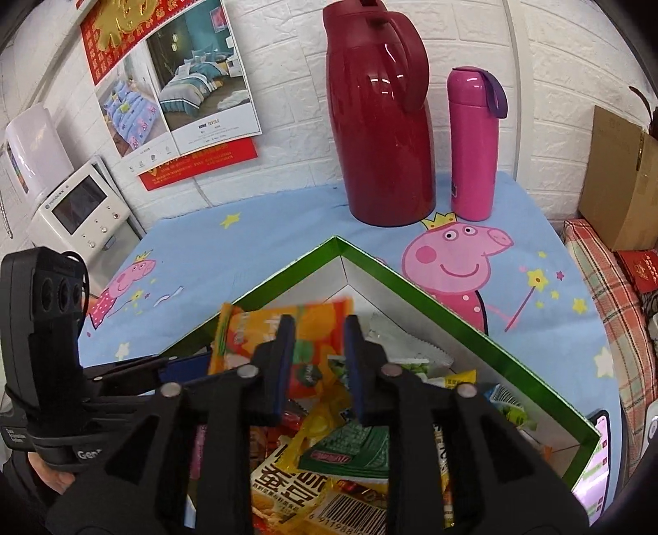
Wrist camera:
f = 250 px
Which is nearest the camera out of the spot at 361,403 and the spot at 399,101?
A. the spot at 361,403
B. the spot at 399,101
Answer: A. the spot at 361,403
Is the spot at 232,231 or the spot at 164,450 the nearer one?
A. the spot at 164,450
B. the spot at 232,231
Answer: A. the spot at 164,450
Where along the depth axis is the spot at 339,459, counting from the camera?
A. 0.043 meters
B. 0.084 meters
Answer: B. 0.084 meters
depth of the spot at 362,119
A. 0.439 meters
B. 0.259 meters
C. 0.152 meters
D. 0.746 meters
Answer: B. 0.259 meters
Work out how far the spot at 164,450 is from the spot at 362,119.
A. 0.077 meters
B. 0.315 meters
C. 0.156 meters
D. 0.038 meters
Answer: B. 0.315 meters
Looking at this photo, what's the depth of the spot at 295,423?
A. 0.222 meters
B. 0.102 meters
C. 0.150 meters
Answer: C. 0.150 meters
